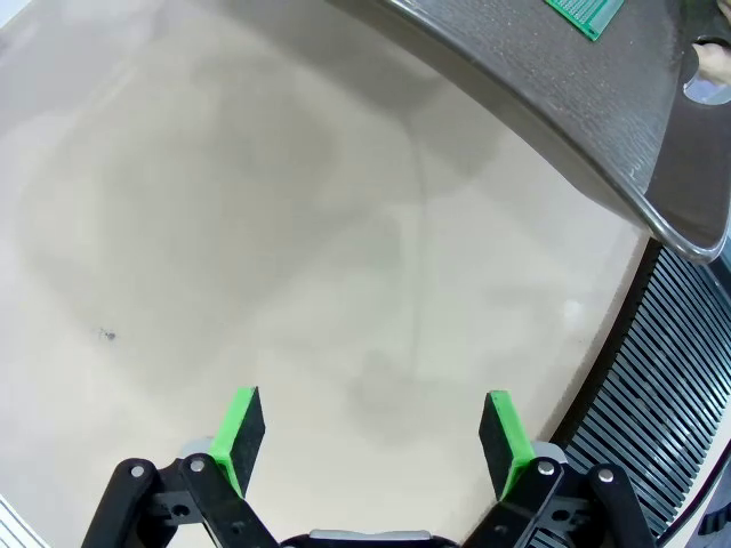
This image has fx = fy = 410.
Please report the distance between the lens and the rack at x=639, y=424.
270 millimeters

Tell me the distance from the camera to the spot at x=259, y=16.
294 millimeters

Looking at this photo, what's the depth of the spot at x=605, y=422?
262 millimeters

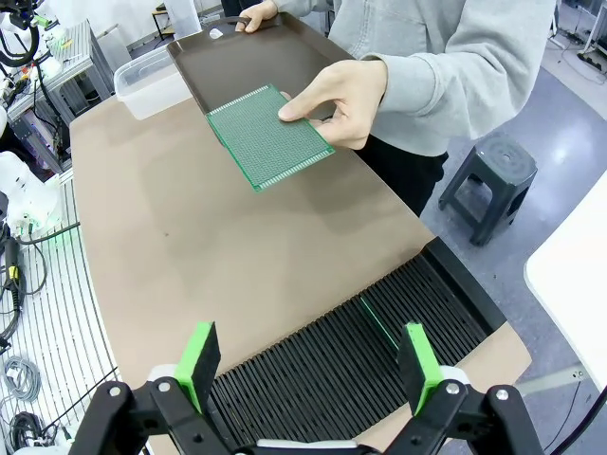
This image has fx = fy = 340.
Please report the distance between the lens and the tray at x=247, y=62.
565 millimeters

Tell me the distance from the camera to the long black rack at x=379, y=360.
464 millimeters

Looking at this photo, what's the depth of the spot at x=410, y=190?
736 millimeters

